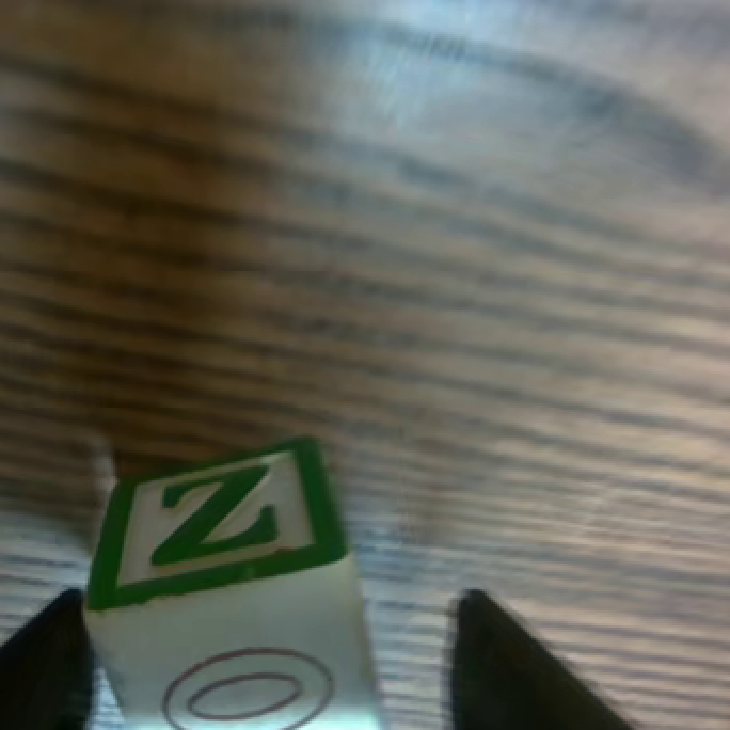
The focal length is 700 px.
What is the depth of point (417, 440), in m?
0.102
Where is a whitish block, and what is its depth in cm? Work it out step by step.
Pixel: (225, 613)
Opposite edges: (98, 656), (358, 595)
Span in the image = √((358 − 98)² + (656 − 595)²) = 267 px
Physical span ≈ 2.9 cm
Depth = focal length × physical span / span in the image = 700 × 2.9 / 267 = 7.6 cm
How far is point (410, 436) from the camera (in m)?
0.102
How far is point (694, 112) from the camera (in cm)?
8.7
